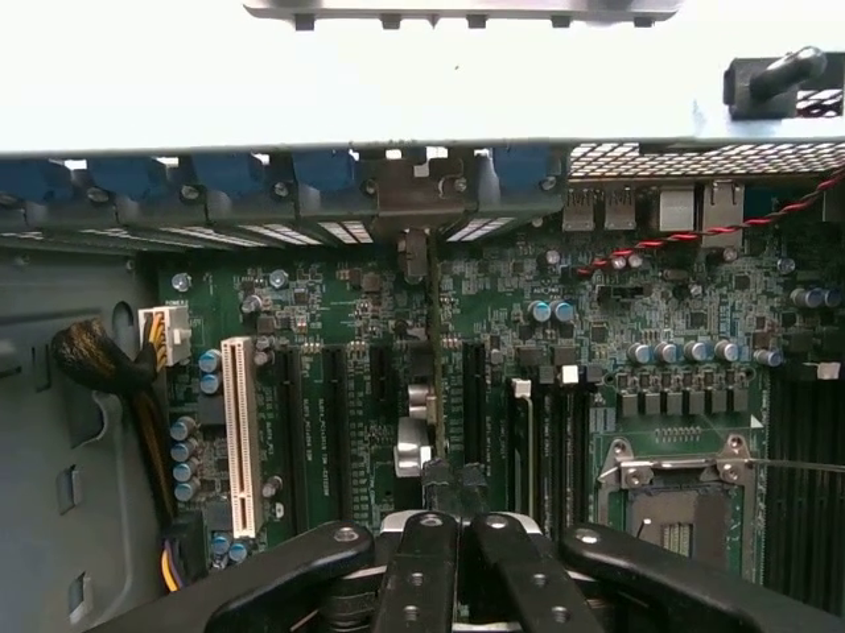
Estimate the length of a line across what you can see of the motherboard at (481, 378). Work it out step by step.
Actual size ≈ 27.5 cm
Endpoints: (168, 371), (770, 385)
Size in the image = sqrt((770 - 168)^2 + (385 - 371)^2) = 602 px
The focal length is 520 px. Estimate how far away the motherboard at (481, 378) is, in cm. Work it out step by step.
Depth = focal length * actual size / size in the image = 520 * 27.5 / 602 = 23.8 cm
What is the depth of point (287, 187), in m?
0.12
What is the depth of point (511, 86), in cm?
7.8
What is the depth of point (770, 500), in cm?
24.3
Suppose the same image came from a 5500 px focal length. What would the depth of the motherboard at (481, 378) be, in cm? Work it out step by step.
Depth = focal length * actual size / size in the image = 5500 * 27.5 / 602 = 251.2 cm
